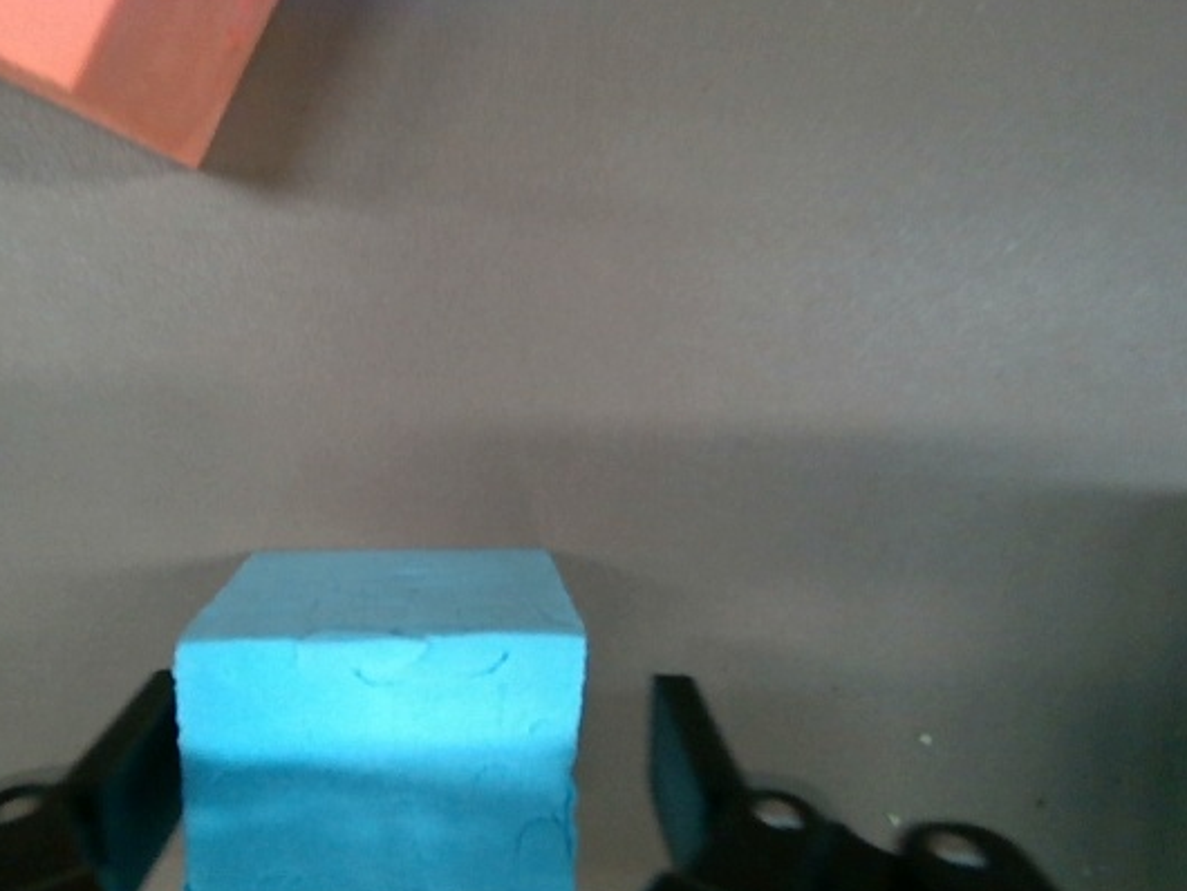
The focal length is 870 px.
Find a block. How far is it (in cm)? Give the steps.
Position in the image: (381, 706)
Endpoints: (180, 735), (576, 735)
Size in the image = 576 - 180 = 396 px
Actual size ≈ 5.8 cm
Distance = focal length · actual size / size in the image = 870 · 5.8 / 396 = 12.7 cm
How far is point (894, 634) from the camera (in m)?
0.191
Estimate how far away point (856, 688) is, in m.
0.191
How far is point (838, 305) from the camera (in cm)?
18.7
